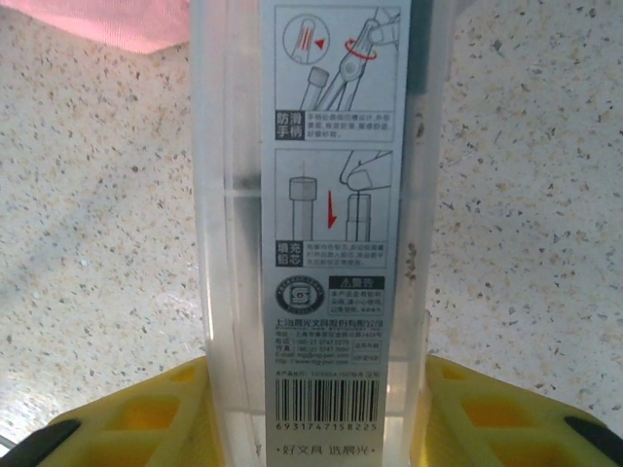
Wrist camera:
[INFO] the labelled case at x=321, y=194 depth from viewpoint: 6.3 centimetres
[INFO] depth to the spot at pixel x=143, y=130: 19.8 centimetres
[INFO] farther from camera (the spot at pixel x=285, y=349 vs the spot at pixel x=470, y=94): the spot at pixel x=470, y=94
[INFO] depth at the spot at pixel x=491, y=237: 16.1 centimetres
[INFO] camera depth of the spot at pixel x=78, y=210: 21.2 centimetres
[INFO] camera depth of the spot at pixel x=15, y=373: 23.1 centimetres
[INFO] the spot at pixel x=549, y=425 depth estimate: 6.0 centimetres
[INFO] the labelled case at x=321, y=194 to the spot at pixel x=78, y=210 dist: 20.0 centimetres
